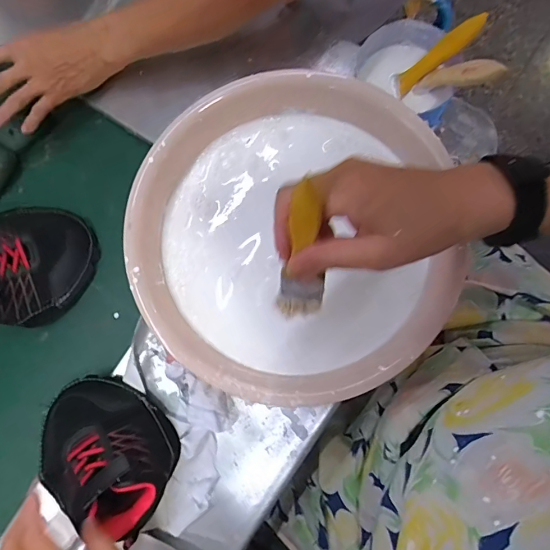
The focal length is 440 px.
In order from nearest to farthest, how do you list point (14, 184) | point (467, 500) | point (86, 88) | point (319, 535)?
1. point (467, 500)
2. point (319, 535)
3. point (86, 88)
4. point (14, 184)

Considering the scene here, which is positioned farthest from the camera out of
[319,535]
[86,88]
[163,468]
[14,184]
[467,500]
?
[14,184]

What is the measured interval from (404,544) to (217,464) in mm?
286

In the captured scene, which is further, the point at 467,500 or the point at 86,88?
the point at 86,88

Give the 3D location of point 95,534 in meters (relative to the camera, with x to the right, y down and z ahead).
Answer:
(-0.159, 0.230, 0.389)

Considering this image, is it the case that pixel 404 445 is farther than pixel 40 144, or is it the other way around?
pixel 40 144

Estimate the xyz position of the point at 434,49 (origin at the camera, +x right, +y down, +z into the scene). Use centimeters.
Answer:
(15.6, -22.2, 42.9)

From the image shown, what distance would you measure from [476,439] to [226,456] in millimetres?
313

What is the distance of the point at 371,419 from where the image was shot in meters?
0.486

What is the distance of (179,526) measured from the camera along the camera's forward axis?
1.582ft

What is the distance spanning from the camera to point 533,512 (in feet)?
0.704

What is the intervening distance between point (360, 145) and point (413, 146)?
56 mm

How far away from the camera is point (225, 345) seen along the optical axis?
17.53 inches

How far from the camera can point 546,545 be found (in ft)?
0.648

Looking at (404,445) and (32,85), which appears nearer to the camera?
(404,445)

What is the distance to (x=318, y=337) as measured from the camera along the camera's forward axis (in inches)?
16.49

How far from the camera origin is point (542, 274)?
0.538 meters

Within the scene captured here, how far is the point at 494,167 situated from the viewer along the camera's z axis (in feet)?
0.920

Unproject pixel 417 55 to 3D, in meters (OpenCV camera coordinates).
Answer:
(0.152, -0.234, 0.466)

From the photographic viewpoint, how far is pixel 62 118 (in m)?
0.602

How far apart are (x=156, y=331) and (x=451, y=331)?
0.339 m

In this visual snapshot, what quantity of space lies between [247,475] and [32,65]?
0.537 m

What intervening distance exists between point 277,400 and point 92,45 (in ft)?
1.517
